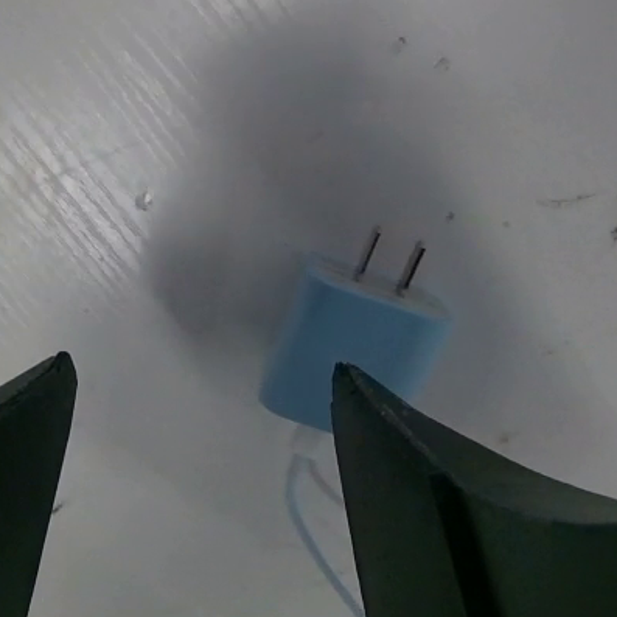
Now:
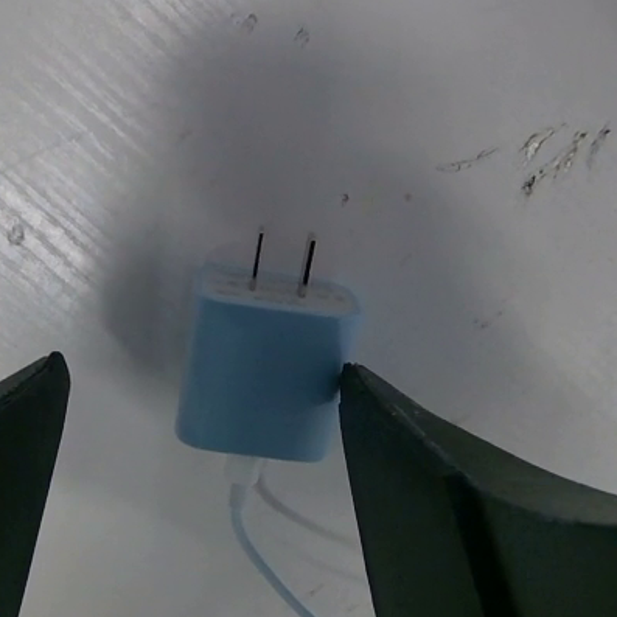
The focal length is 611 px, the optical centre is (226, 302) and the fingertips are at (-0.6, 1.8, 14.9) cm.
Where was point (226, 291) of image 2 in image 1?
[334, 277]
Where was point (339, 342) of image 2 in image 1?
[428, 342]
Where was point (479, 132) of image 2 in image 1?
[580, 176]
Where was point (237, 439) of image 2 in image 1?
[310, 412]
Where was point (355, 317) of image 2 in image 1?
[444, 323]
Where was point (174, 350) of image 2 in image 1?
[253, 327]
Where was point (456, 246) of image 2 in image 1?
[541, 275]
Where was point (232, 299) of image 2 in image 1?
[339, 285]
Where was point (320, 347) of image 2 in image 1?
[412, 343]
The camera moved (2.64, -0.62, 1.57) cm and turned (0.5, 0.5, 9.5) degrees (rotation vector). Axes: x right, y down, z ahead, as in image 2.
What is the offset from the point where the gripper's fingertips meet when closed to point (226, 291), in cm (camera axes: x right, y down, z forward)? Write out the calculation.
Match in image 1: (334, 277)
Lens distortion: small
With the camera's turn undone = (334, 277) rotated by (-0.5, -0.5, -9.5) degrees = (323, 265)
Disparity in x = 323 − 226 = 97 px
Pixels from centre = 323 − 226 = 97 px
Depth = (focal length × move right − pixels from centre × move ahead) / disparity = (611 × 2.64 − 97 × 1.57) / 97 = (1613.04 − 152.29) / 97 = 1460.75 / 97 = 15.1 cm
Right of the camera = (x − centre x) × depth / focal length = (226 − 226) × 15.1 / 611 = 0.0 cm
Down from the camera = (y − centre y) × depth / focal length = (291 − 302) × 15.1 / 611 = -0.3 cm
Offset = (right, down, depth) − fingertips = (0.0, -0.3, 15.1) − (-0.6, 1.8, 14.9) = (0.6, -2.1, 0.2) cm
Between the fingers? no
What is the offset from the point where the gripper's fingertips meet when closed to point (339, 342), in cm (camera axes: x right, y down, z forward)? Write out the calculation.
Match in image 1: (428, 342)
Lens distortion: small
With the camera's turn undone = (428, 342) rotated by (-0.5, -0.5, -9.5) degrees = (426, 314)
Disparity in x = 426 − 339 = 87 px
Pixels from centre = 426 − 226 = 200 px
Depth = (focal length × move right − pixels from centre × move ahead) / disparity = (611 × 2.64 − 200 × 1.57) / 87 = (1613.04 − 314) / 87 = 1299.04 / 87 = 14.9 cm
Right of the camera = (x − centre x) × depth / focal length = (339 − 226) × 14.9 / 611 = 2.8 cm
Down from the camera = (y − centre y) × depth / focal length = (342 − 302) × 14.9 / 611 = 1.0 cm
Offset = (right, down, depth) − fingertips = (2.8, 1.0, 14.9) − (-0.6, 1.8, 14.9) = (3.4, -0.8, 0.0) cm
Between the fingers? maybe
